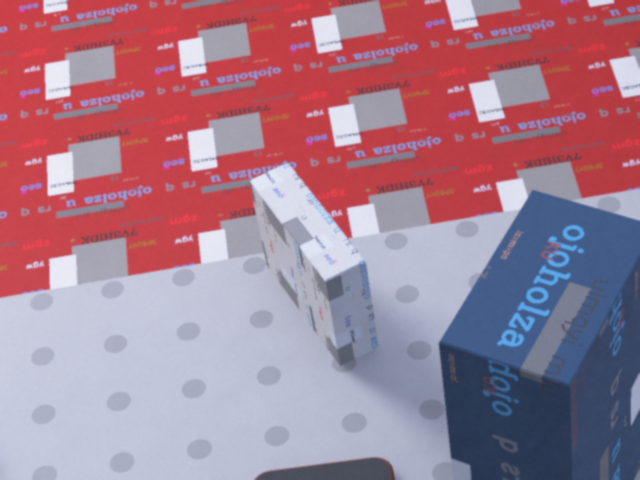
Which is more close to camera, the spot at pixel (553, 368) or the box at (315, 263)?
spot at pixel (553, 368)
Which is more close to camera, the spot at pixel (338, 218) or the spot at pixel (61, 369)?
spot at pixel (61, 369)
Now find how far the spot at pixel (338, 218) is from the box at (315, 263). Report lengths in m.
1.38
distance camera the spot at pixel (195, 107)
Report lengths in m.
2.49
What's the distance to the spot at pixel (175, 265) from the camera position (m)?
2.29
depth from camera for the spot at pixel (356, 231)
Report lengths in m.
2.29
